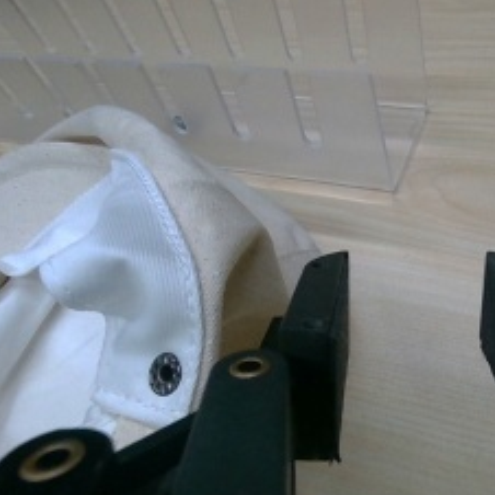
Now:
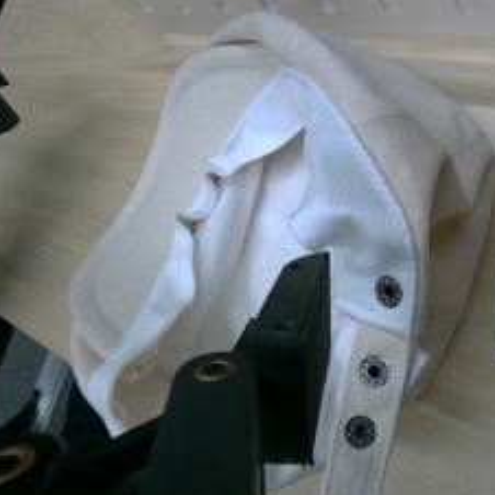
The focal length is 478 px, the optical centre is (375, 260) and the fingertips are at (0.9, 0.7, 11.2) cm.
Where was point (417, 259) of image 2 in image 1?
[204, 324]
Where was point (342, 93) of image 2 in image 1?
[158, 159]
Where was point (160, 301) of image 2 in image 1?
out of view
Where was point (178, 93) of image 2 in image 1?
out of view
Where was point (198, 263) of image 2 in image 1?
out of view
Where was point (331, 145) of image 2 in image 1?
[128, 198]
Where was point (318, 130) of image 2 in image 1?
[119, 187]
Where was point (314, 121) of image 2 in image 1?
[119, 183]
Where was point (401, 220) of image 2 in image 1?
[190, 274]
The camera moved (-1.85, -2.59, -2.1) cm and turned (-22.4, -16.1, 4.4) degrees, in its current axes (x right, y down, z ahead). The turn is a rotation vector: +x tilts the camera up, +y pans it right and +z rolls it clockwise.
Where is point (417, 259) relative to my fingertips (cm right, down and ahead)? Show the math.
Match in image 1: (204, 324)
Lens distortion: small
Corrected for the turn = (204, 324) rotated by (22.4, 16.1, -4.4) degrees = (343, 142)
Disparity in y = 142 - 259 = -117 px
Pixels from centre = 142 - 260 = -118 px
Depth = (focal length · move down - pixels from centre · move ahead) / disparity = (478 · (-2.59) - (-118) · (-2.1)) / (-117) = (-1238.02 - 247.8) / (-117) = -1485.82 / (-117) = 12.7 cm
Right of the camera = (x - centre x) · depth / focal length = (417 - 375) · 12.7 / 478 = 1.1 cm
Down from the camera = (y - centre y) · depth / focal length = (259 - 260) · 12.7 / 478 = 0.0 cm
From the fingertips = (right, down, depth) - fingertips = (1.1, 0.0, 12.7) - (0.9, 0.7, 11.2) = (0.2, -0.7, 1.5) cm
Between the fingers? no
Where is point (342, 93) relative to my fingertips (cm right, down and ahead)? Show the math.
Match in image 1: (158, 159)
Lens distortion: small
Corrected for the turn = (158, 159) rotated by (22.4, 16.1, -4.4) degrees = (270, -31)
Disparity in y = -31 - 93 = -124 px
Pixels from centre = -31 - 260 = -291 px
Depth = (focal length · move down - pixels from centre · move ahead) / disparity = (478 · (-2.59) - (-291) · (-2.1)) / (-124) = (-1238.02 - 611.1) / (-124) = -1849.12 / (-124) = 14.9 cm
Right of the camera = (x - centre x) · depth / focal length = (342 - 375) · 14.9 / 478 = -1.0 cm
Down from the camera = (y - centre y) · depth / focal length = (93 - 260) · 14.9 / 478 = -5.2 cm
From the fingertips = (right, down, depth) - fingertips = (-1.0, -5.2, 14.9) - (0.9, 0.7, 11.2) = (-1.9, -5.9, 3.7) cm
Between the fingers? no
